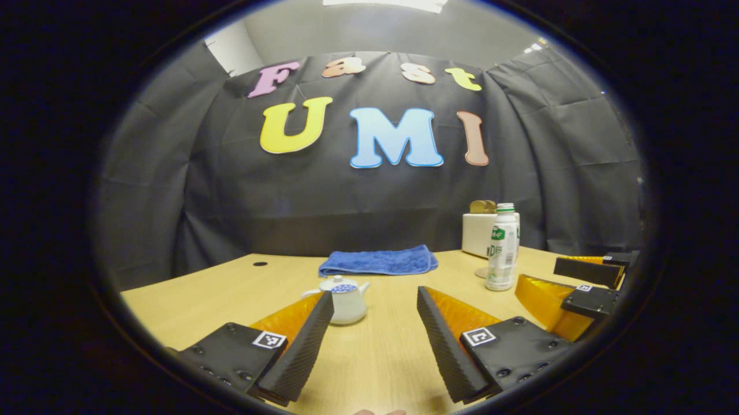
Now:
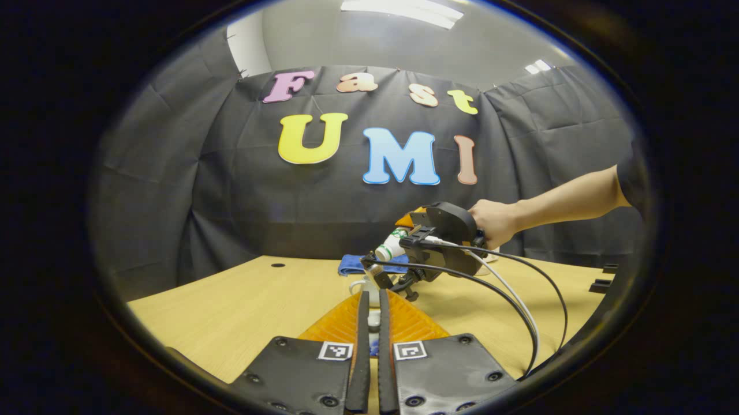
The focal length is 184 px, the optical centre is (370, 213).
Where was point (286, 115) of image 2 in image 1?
[269, 106]
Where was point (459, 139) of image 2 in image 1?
[463, 115]
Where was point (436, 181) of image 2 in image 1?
[439, 161]
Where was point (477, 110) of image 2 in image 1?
[480, 87]
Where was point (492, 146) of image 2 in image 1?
[502, 123]
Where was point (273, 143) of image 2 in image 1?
[255, 136]
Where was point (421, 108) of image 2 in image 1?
[416, 85]
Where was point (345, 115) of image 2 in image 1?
[330, 98]
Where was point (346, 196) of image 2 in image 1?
[332, 185]
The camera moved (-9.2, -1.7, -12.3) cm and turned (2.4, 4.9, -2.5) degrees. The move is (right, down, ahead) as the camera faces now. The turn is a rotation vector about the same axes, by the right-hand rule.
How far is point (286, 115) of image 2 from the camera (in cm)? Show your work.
Same point in image 1: (269, 106)
Lens distortion: too large to triangulate
Depth ≈ 80.7 cm
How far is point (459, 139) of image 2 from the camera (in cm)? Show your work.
Same point in image 1: (463, 115)
Lens distortion: too large to triangulate
Depth ≈ 86.9 cm
